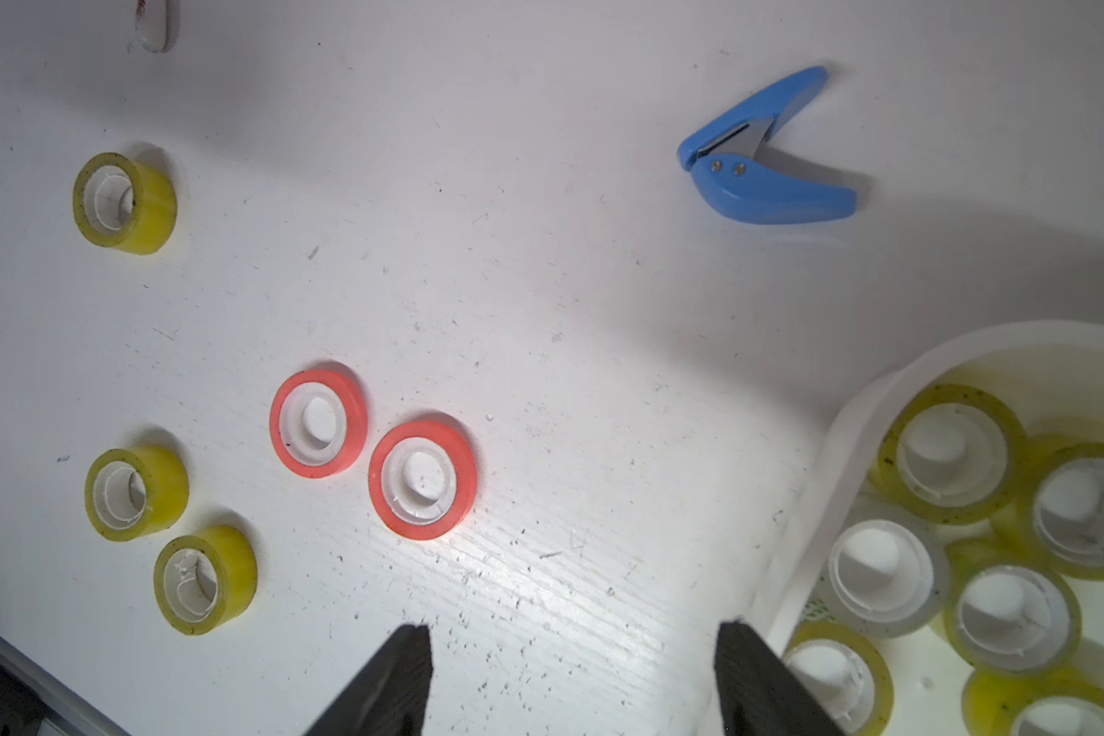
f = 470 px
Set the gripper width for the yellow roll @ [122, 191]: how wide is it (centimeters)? That'd be about 5.4 centimeters.
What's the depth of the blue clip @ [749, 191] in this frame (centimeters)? 17.8 centimeters or so.
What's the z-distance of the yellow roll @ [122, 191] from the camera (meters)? Close to 0.260 meters.
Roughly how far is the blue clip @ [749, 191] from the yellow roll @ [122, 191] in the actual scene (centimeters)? The distance is about 33.1 centimeters.
